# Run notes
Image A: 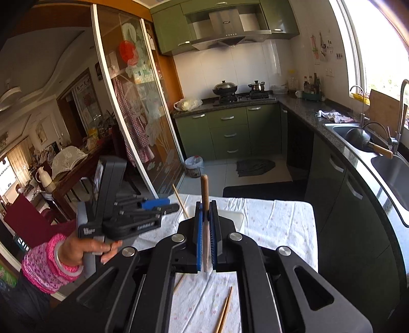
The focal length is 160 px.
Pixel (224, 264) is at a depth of 6 cm.
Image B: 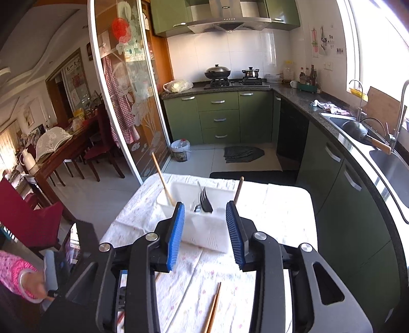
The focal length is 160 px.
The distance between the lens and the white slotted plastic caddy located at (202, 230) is 28 cm.
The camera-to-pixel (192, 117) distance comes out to 184 cm.
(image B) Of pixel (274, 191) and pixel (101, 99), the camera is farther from pixel (101, 99).
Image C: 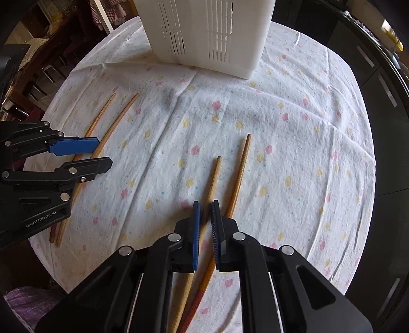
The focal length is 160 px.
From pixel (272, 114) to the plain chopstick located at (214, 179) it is 9 cm.
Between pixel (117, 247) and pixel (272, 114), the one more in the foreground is pixel (117, 247).
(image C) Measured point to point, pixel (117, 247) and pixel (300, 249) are 18 cm apart.
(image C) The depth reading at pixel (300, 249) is 11 cm.
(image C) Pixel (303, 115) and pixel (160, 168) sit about 16 cm from each other.
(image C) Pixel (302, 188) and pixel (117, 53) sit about 35 cm from each other.
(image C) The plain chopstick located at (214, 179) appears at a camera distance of 13 cm.
